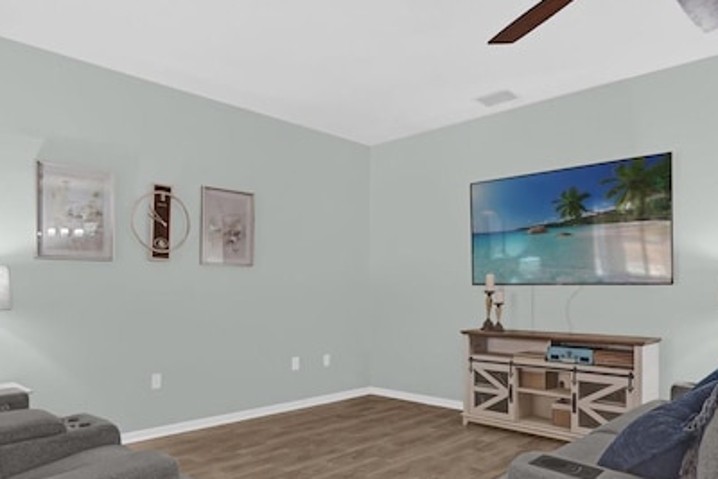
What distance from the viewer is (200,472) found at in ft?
10.5

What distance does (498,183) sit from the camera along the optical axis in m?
4.85

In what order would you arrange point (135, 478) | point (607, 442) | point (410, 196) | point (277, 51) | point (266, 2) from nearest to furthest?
point (135, 478) < point (607, 442) < point (266, 2) < point (277, 51) < point (410, 196)

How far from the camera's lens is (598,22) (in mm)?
3355

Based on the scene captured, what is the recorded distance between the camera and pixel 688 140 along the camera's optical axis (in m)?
3.87

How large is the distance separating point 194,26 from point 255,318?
2.38 m

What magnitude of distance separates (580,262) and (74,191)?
3774 mm

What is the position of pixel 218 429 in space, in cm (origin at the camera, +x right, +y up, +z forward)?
(-112, -153, 421)

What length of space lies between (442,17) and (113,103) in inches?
95.2

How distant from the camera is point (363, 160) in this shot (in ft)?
19.6

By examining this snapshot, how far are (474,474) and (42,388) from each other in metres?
2.84

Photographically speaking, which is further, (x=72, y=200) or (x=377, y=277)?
(x=377, y=277)

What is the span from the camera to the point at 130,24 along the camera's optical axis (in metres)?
3.46

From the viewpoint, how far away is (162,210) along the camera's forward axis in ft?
14.0

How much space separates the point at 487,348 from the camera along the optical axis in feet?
14.9

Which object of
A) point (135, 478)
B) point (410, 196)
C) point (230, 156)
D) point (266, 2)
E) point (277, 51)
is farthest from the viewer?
point (410, 196)

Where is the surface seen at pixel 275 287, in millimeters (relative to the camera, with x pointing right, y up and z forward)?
(-759, -459, 4961)

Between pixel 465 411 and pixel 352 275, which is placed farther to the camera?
pixel 352 275

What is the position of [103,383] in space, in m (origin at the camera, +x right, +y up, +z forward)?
(-1.81, -1.03, 3.80)

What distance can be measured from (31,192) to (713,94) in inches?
183

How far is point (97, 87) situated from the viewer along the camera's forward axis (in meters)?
4.03

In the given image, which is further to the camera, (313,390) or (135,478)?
(313,390)

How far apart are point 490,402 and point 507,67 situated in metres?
2.51
